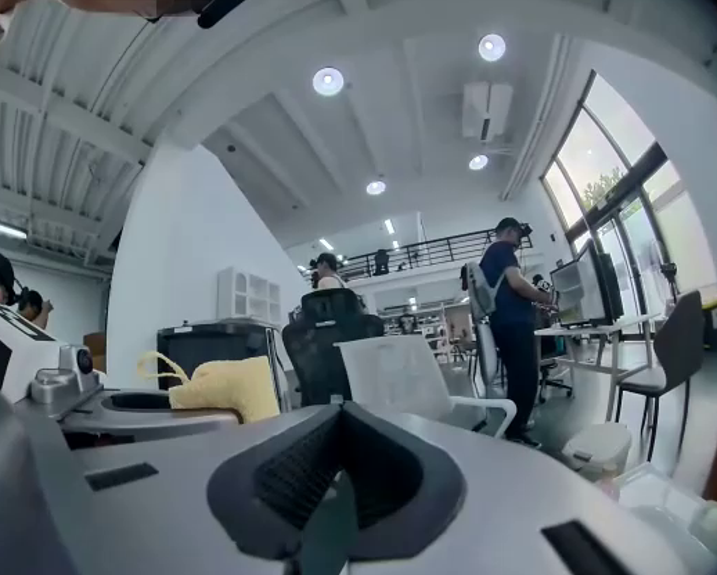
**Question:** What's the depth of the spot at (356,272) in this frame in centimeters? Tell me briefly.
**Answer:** It's roughly 596 centimetres from the lens.

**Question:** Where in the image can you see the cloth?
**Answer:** (224,388)

